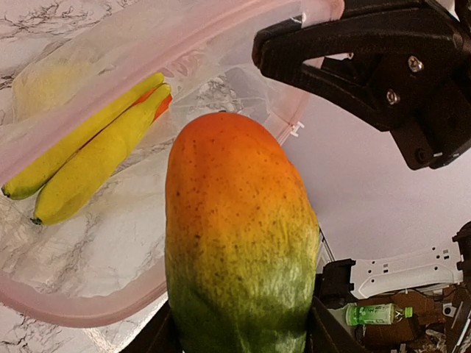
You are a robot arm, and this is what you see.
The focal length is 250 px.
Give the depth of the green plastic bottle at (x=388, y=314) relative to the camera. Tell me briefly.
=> I'd estimate 55.2 cm.
